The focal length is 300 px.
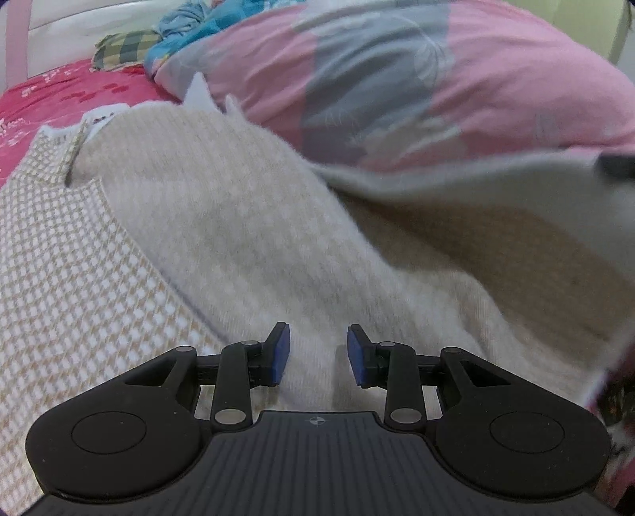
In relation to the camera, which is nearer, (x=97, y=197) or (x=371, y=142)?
(x=97, y=197)

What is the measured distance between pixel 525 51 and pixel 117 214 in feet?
1.49

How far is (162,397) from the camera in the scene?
6.2cm

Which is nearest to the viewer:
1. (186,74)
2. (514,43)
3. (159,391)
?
(159,391)

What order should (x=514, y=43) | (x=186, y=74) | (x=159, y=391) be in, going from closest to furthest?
(x=159, y=391), (x=514, y=43), (x=186, y=74)

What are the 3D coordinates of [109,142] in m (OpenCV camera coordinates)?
(-0.262, -0.146, 0.276)

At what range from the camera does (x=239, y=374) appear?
0.08 m

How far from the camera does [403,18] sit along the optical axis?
23.5 centimetres

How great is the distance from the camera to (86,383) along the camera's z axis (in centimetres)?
13.4

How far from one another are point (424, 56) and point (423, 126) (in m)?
0.08

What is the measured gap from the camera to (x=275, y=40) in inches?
10.87

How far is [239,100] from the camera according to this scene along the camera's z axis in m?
0.34

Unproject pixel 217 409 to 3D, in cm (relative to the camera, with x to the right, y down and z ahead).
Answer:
(-2.6, 3.8, 6.3)

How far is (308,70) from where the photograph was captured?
28.2cm

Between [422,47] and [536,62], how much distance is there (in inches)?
5.28

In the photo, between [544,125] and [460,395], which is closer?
[460,395]

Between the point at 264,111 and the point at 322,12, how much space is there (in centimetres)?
14.9

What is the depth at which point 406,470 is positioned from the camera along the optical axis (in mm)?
43

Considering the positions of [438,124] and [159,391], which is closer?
[159,391]

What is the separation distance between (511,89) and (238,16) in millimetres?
402

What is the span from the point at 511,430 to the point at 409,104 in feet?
0.99

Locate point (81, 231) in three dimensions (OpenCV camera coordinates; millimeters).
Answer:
(-224, -26, 207)

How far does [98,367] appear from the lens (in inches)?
5.68
